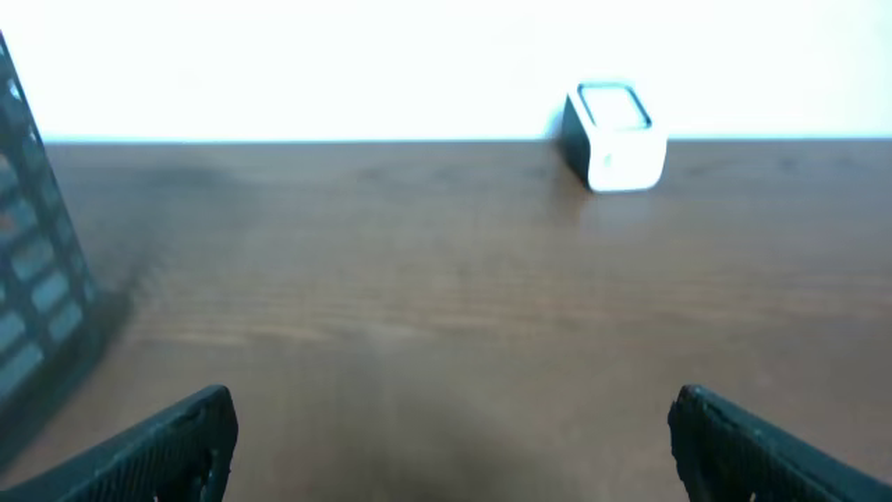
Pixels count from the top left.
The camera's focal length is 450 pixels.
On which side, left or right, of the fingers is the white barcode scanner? right
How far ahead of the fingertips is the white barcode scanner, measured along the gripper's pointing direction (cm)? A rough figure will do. approx. 41 cm
